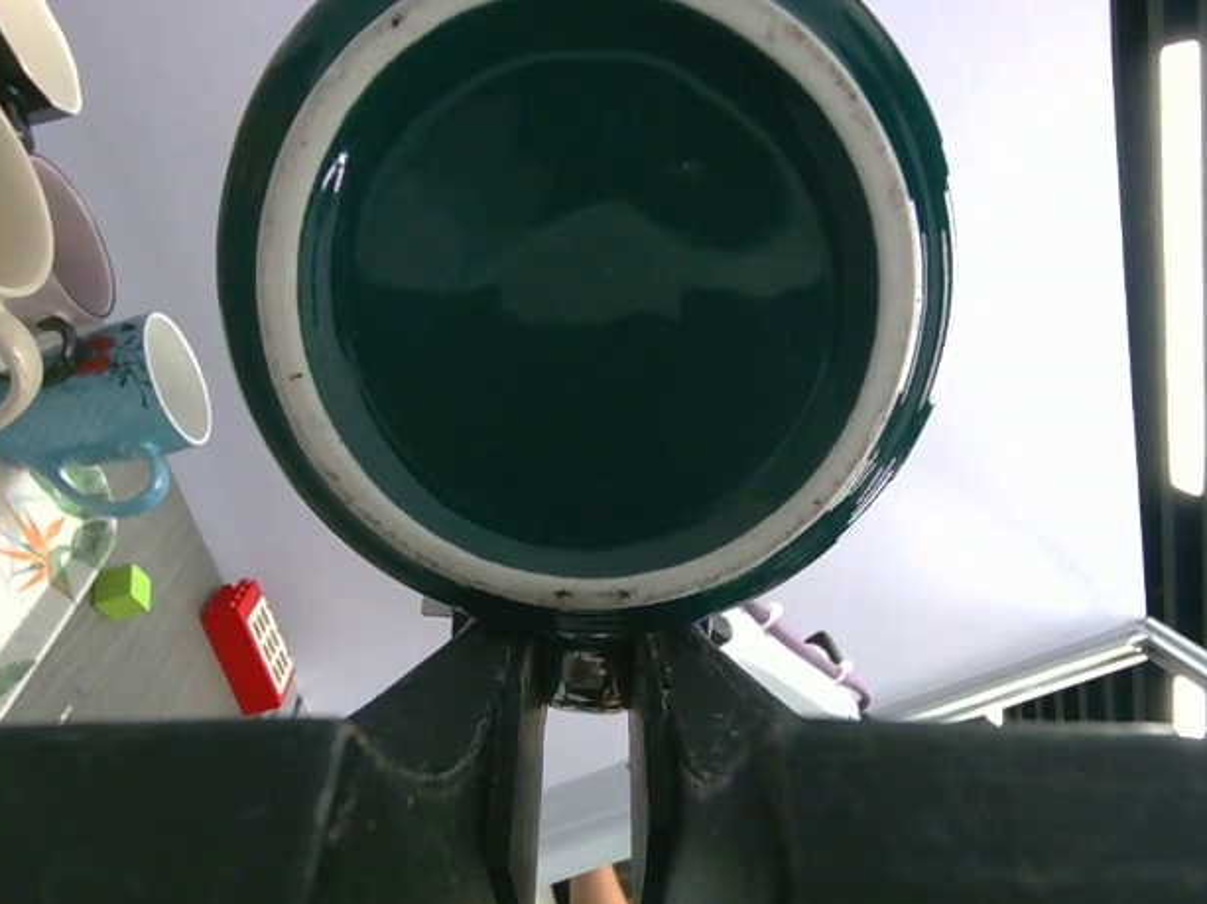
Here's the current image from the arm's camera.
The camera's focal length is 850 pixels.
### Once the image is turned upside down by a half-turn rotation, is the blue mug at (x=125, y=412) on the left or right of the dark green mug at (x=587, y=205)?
Right.

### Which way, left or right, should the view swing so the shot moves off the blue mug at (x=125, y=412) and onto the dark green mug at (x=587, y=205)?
Right.

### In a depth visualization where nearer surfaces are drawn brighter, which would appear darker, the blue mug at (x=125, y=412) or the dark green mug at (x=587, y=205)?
The blue mug.

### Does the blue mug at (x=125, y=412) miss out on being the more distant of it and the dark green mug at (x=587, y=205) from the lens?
No.

